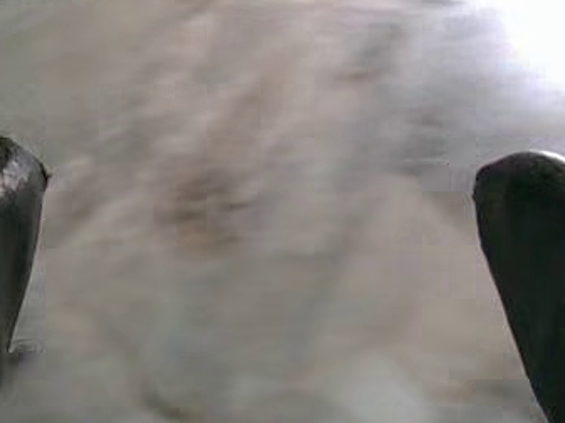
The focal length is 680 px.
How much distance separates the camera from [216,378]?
85.2 centimetres

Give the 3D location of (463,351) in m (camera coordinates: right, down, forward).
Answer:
(0.217, 0.169, 0.875)

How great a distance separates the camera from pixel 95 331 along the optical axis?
896mm

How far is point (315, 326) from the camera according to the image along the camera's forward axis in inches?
35.16

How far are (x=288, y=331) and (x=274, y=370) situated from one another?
0.055 meters

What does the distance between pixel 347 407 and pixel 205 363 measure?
0.177 m

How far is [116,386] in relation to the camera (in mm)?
848

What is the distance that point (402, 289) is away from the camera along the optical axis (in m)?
0.926

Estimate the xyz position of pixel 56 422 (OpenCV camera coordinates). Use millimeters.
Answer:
(-275, 256, 824)

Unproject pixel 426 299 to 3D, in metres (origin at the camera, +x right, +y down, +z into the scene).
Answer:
(0.182, 0.112, 0.917)

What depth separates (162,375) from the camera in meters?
0.856

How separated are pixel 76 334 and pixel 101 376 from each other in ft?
0.242

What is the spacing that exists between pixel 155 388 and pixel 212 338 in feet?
0.312

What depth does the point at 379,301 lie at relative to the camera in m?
0.915

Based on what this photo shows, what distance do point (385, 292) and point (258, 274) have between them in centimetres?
17.0

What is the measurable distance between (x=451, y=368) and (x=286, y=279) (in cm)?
23.2

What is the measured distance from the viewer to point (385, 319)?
2.952 ft

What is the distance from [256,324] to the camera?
2.940 feet
